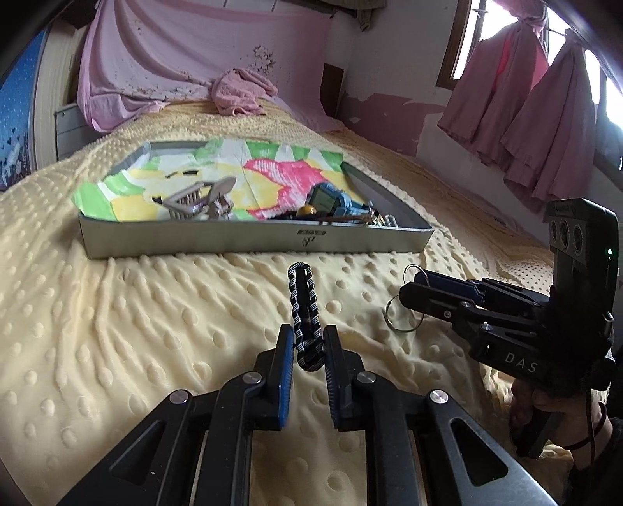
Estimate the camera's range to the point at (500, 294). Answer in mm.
Roughly 145 millimeters.

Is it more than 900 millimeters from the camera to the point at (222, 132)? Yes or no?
No.

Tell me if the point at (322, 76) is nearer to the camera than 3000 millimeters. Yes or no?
Yes.

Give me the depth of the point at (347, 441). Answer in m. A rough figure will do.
Roughly 0.10 meters.

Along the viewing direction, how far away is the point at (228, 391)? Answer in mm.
Roughly 70 millimeters.

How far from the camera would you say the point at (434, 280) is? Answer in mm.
Roughly 166 millimeters.

